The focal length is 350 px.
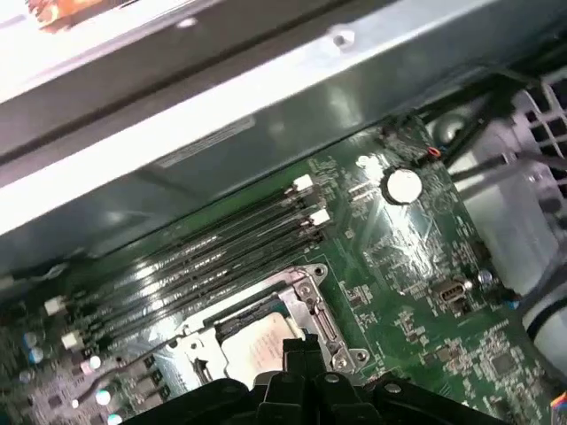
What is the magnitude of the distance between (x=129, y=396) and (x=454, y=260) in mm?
206

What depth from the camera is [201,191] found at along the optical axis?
0.545ft

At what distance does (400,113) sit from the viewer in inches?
8.11

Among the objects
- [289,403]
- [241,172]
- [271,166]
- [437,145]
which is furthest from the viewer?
[437,145]

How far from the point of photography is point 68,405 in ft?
0.652

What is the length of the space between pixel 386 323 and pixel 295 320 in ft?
0.180

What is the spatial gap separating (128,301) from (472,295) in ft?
0.664

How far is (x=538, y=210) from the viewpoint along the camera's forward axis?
0.227 metres

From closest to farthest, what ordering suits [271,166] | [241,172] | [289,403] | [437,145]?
[289,403]
[241,172]
[271,166]
[437,145]

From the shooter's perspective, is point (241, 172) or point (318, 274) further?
point (318, 274)

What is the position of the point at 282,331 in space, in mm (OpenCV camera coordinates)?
(0, 65, 197)

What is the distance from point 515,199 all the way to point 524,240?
0.089ft

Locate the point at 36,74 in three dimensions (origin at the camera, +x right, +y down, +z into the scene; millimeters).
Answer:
(-154, -89, 219)

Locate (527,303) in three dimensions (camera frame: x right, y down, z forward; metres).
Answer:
(0.144, 0.051, 0.204)

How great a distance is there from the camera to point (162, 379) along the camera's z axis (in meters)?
0.201

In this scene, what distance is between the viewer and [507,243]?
0.739 ft

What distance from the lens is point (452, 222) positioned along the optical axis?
210 mm

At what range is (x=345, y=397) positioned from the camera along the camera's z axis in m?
0.098

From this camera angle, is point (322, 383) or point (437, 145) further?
point (437, 145)

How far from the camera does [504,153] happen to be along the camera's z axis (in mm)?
226

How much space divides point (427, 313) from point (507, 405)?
7.3 centimetres

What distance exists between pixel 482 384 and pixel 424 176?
0.423ft

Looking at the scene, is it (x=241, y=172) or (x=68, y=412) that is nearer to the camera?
(x=241, y=172)
